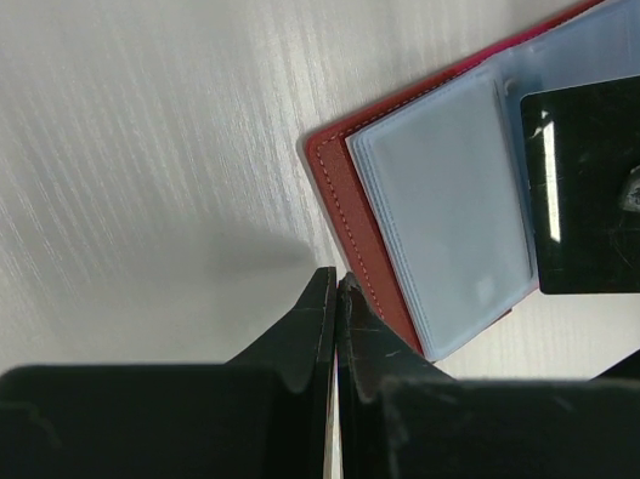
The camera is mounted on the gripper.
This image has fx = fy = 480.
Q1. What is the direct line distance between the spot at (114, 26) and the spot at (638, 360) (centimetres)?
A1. Roughly 29.3cm.

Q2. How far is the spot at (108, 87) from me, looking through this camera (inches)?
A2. I'd say 4.6in.

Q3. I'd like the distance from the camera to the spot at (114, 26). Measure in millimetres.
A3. Close to 114mm.

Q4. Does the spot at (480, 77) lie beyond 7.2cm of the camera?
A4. yes

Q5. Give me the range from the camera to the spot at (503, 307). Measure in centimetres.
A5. The camera is 18.8cm from the spot at (503, 307).

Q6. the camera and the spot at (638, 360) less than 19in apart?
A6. yes

